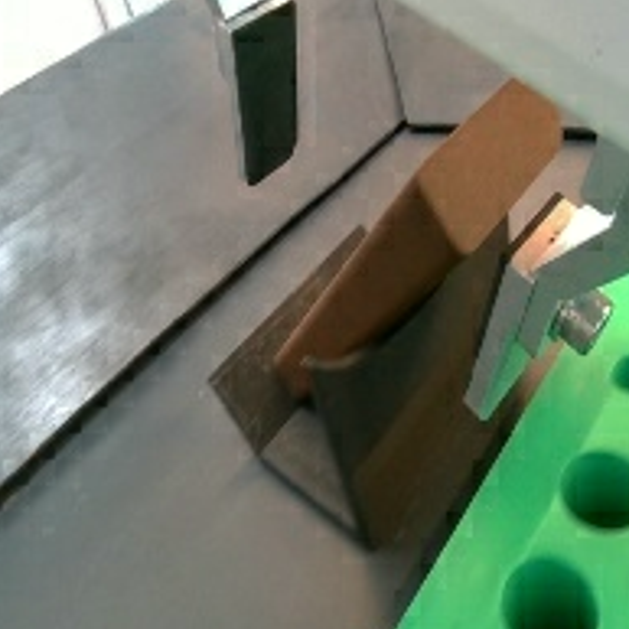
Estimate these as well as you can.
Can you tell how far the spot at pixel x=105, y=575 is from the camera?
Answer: Approx. 25.1cm.
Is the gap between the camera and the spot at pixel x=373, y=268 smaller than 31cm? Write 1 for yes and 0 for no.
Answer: 1
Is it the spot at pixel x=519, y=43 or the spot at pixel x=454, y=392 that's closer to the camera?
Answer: The spot at pixel x=519, y=43.
